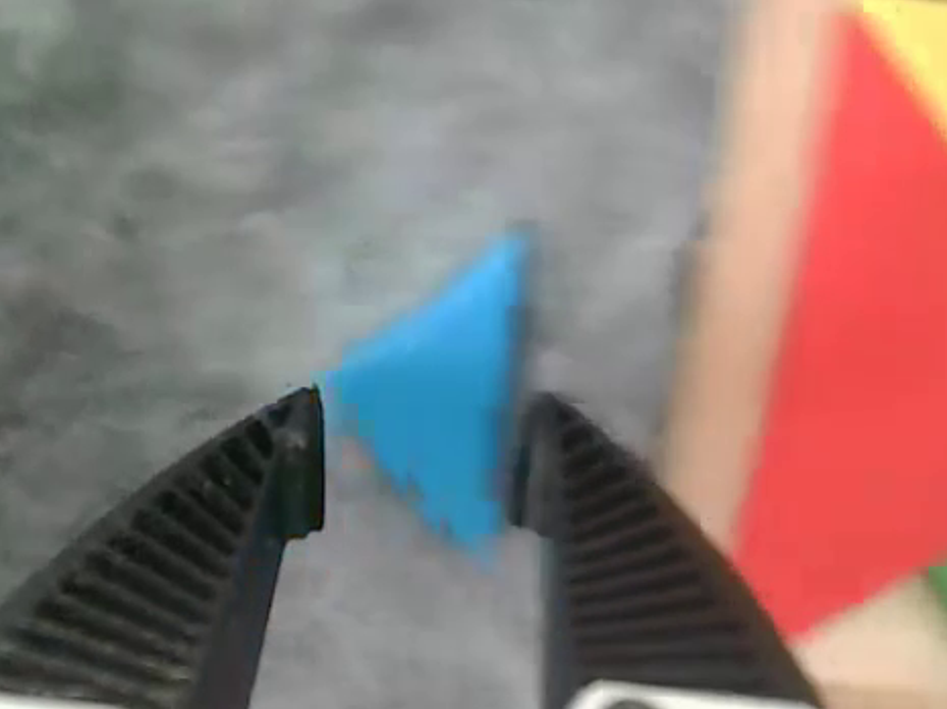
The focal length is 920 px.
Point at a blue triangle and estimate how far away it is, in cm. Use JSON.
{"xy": [438, 388], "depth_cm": 14.3}
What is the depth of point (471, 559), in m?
0.15
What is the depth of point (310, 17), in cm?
14.0
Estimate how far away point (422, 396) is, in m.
0.14
